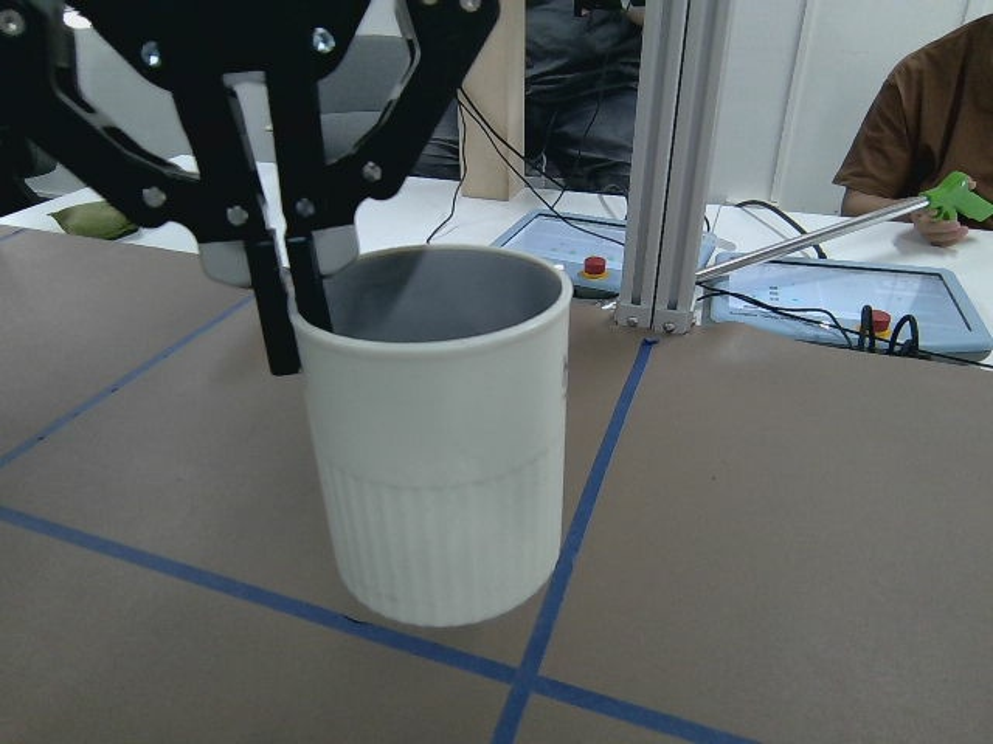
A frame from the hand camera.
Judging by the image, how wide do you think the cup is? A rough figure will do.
That'd be about 8 cm.
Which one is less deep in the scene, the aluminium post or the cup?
I'd say the cup.
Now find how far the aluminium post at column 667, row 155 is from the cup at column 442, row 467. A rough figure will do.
About 44 cm apart.
